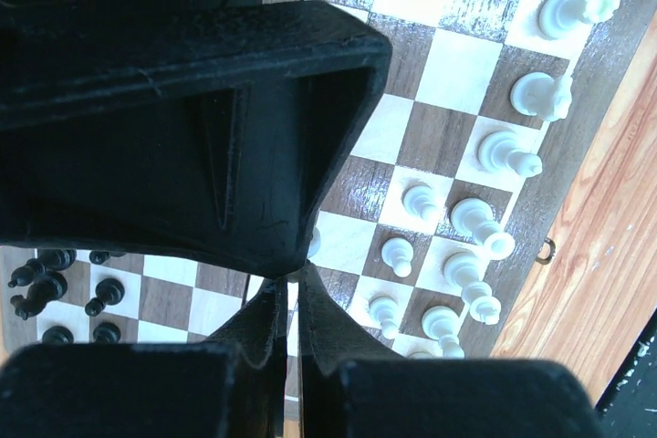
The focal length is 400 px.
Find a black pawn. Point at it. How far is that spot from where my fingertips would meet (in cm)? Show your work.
Where the fingertips would meet: at (296, 269), depth ≈ 14.9 cm
Black pawn: at (109, 291), depth ≈ 21.8 cm
Forward = object depth − fingertip depth = 21.8 − 14.9 = 6.9 cm
Right of the fingertips ≈ -10.5 cm
Down from the fingertips ≈ 2.1 cm
Distance = √(forward² + right² + down²) = √(6.9² + (-10.5)² + 2.1²) = 12.7 cm
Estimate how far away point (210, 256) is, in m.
0.097
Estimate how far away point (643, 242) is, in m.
0.221
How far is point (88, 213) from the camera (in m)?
0.072
